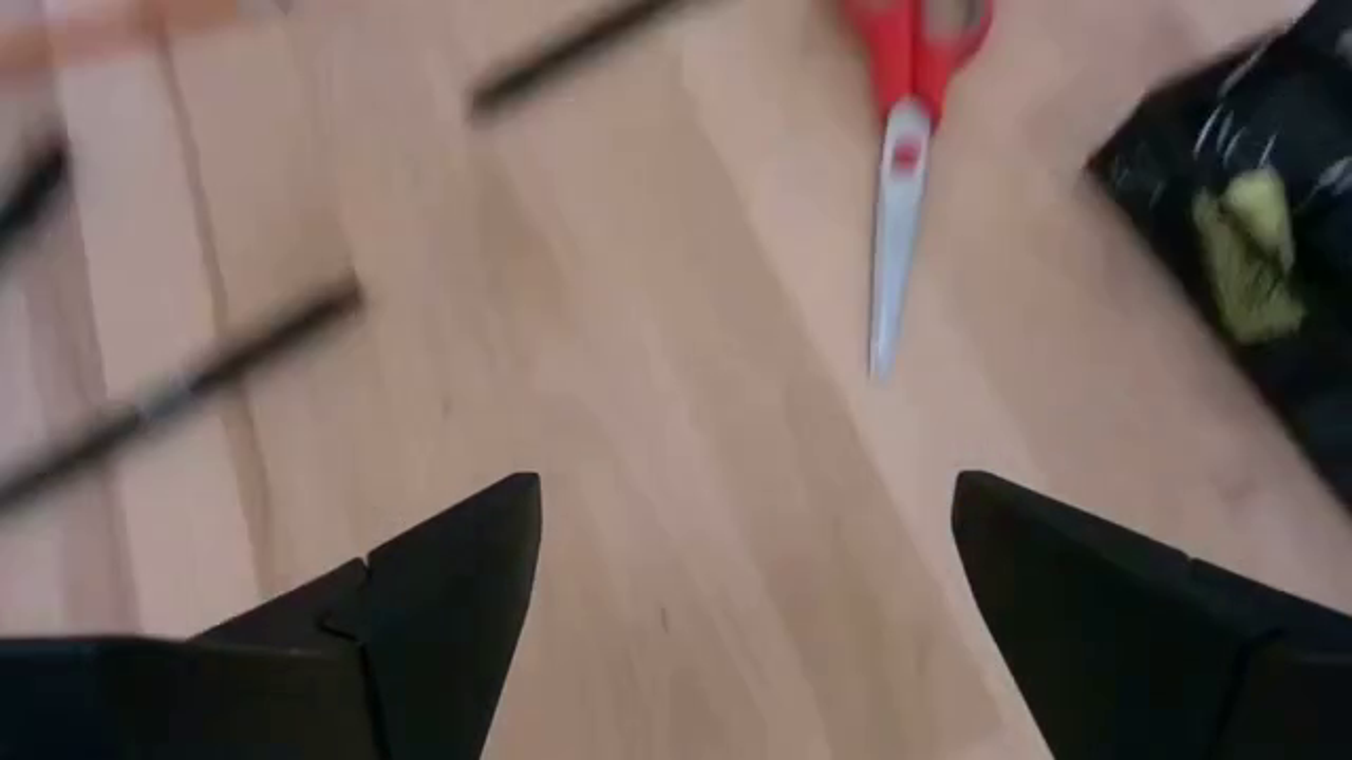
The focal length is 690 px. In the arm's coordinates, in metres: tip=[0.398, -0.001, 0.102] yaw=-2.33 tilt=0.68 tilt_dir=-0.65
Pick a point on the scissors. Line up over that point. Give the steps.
Scissors: pixel (922, 43)
Going straight down, the gripper lands at: (742, 551)
Offset right in the picture ≈ 0.070 m
Offset up in the picture ≈ 0.183 m
Picture right, in the arm's axes = (cos(yaw), sin(yaw)) = (cos(-2.33), sin(-2.33)) = (-0.688, -0.725)
Picture up, in the arm's axes = (-sin(yaw), cos(yaw)) = (0.725, -0.688)
Move = offset right × picture right + offset up × picture up = 0.070 × (-0.688, -0.725) + 0.183 × (0.725, -0.688) = (0.085, -0.177) m
New position = tip + move = (0.398, -0.001) + (0.085, -0.177) = (0.483, -0.178) m
Distance to move = √(0.085² + (-0.177)²) = 0.196 m
Already lined up (within 0.02 m)? 0.196 ≥ 0.02, so no
